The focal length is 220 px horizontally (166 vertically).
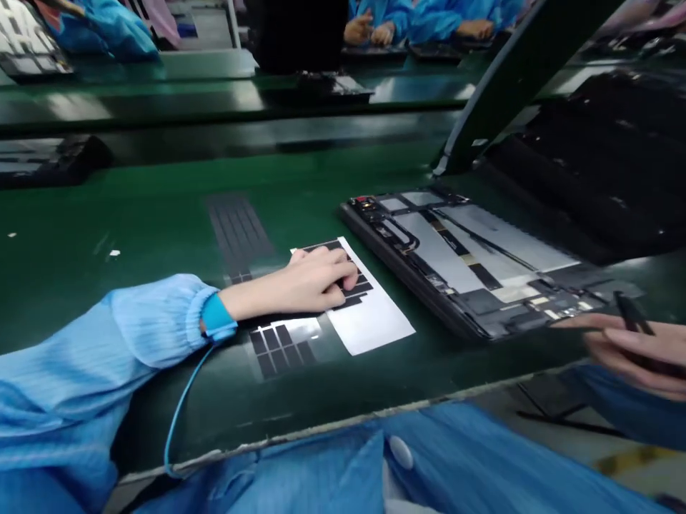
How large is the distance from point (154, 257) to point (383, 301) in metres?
0.27

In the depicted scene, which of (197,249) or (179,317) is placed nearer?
(179,317)

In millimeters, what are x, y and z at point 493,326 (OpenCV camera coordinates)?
(106, 67, 182)

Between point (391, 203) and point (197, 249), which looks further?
point (391, 203)

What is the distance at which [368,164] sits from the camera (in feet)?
3.50

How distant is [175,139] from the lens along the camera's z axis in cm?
78.8

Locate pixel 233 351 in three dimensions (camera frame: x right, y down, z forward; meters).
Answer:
(-0.102, 0.117, 0.191)

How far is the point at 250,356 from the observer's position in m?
0.19

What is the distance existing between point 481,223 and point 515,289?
11.3 centimetres

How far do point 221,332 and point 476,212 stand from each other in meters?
0.32

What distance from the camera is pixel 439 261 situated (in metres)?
0.23

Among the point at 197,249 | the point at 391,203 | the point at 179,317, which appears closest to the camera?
the point at 179,317

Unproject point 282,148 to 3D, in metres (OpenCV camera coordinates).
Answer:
(-0.274, -0.638, 0.959)

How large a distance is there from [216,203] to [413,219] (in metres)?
0.27

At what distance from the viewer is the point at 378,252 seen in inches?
10.28

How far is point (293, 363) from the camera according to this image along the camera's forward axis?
0.20m

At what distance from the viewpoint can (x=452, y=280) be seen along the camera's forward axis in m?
0.21

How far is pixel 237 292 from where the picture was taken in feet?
0.57

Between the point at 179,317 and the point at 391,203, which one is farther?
the point at 391,203

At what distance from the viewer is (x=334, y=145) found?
99.6 centimetres

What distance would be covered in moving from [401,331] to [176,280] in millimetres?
220

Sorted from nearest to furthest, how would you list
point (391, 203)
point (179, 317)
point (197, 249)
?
point (179, 317) → point (197, 249) → point (391, 203)

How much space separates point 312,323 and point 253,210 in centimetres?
21.9
